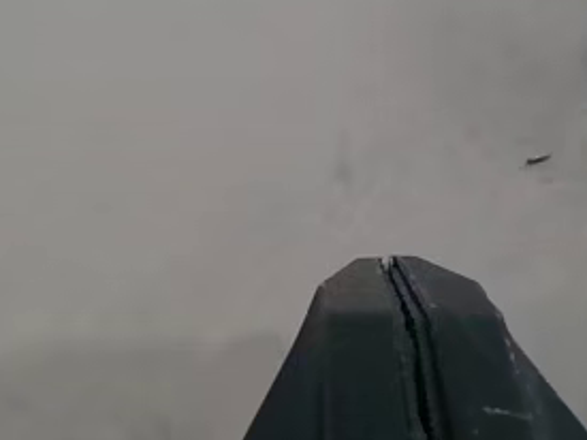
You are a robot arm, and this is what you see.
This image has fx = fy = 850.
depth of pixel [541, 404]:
69 mm.
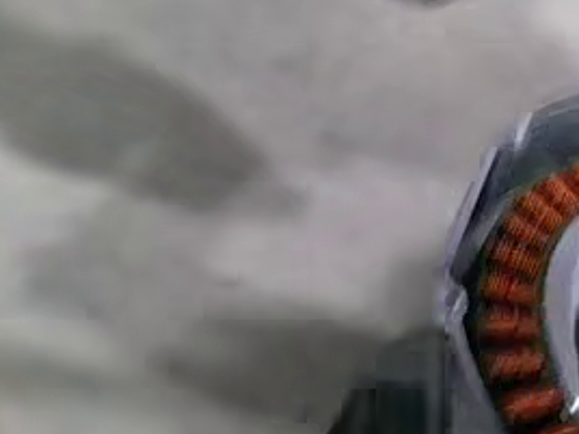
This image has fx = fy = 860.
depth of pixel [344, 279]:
152 mm.
